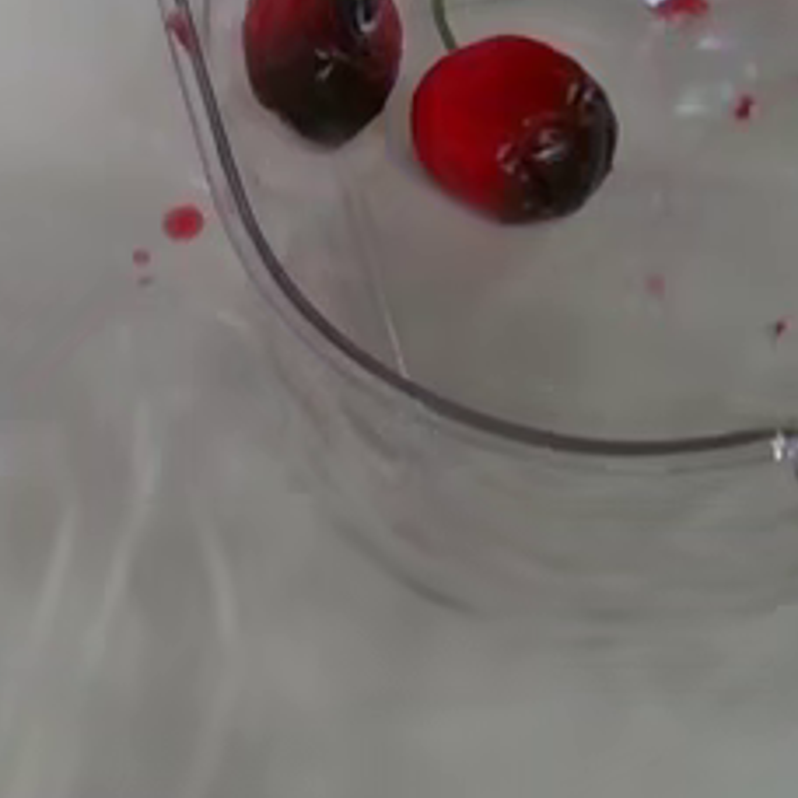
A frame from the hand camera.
the cherry at [512, 120] real width	3.4 cm
the cherry at [512, 120] camera distance	22.4 cm
